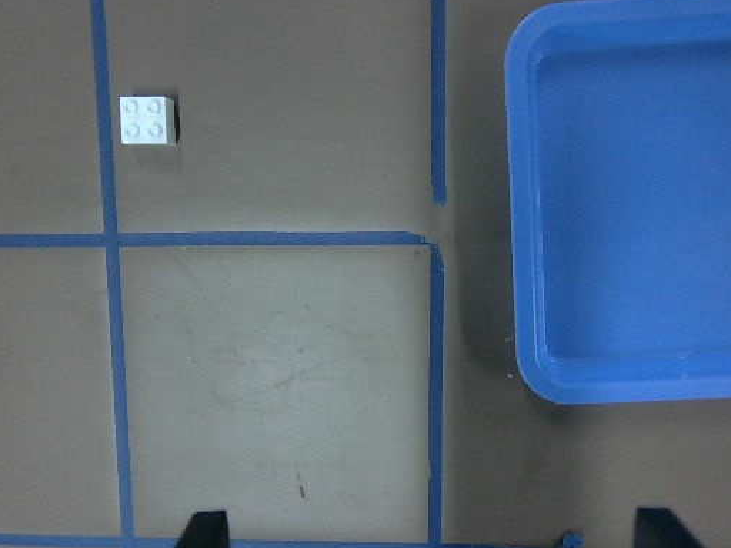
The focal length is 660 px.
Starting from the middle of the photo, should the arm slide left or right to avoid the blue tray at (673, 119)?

left

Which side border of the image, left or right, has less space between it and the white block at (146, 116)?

left

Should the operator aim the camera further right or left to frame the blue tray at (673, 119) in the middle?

right

